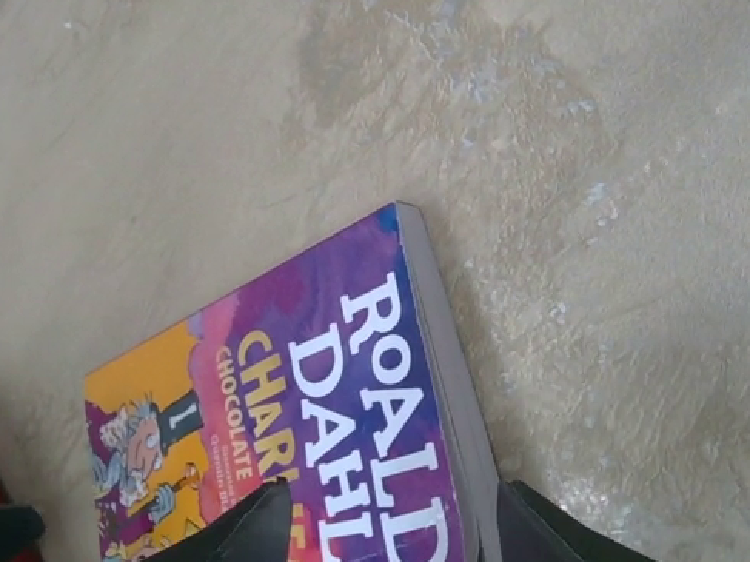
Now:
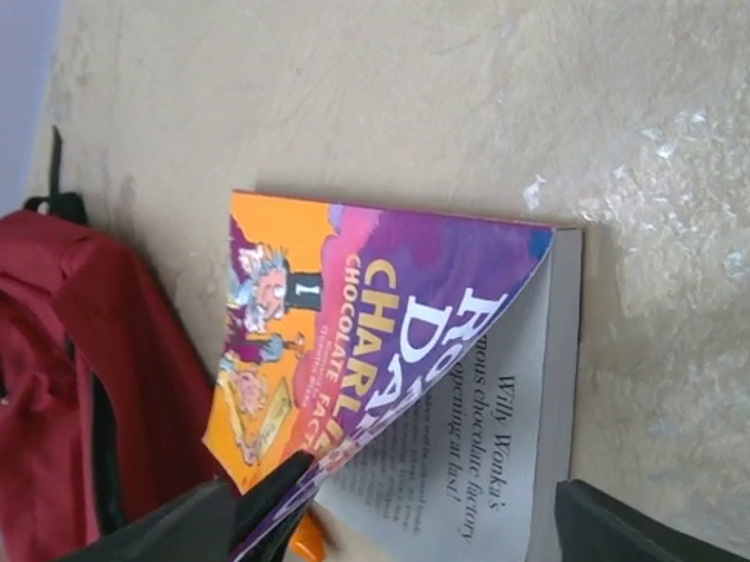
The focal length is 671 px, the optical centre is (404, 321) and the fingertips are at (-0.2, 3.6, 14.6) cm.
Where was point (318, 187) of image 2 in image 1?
[150, 325]
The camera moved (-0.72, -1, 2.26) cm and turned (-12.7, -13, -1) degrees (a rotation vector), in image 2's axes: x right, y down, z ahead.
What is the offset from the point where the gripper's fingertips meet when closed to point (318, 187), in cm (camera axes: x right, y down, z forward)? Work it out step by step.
Same point in image 1: (150, 325)
Lens distortion: small, but the point shifts too little to triangulate reliably
Depth ≈ 29.2 cm
Right of the camera = (x − centre x) × depth ÷ focal length = (318 − 404) × 29.2 ÷ 671 = -3.7 cm
Down from the camera = (y − centre y) × depth ÷ focal length = (187 − 321) × 29.2 ÷ 671 = -5.8 cm
From the fingertips = (right, down, depth) − fingertips = (-3.7, -5.8, 29.2) − (-0.2, 3.6, 14.6) = (-3.5, -9.4, 14.6) cm
Between the fingers? no
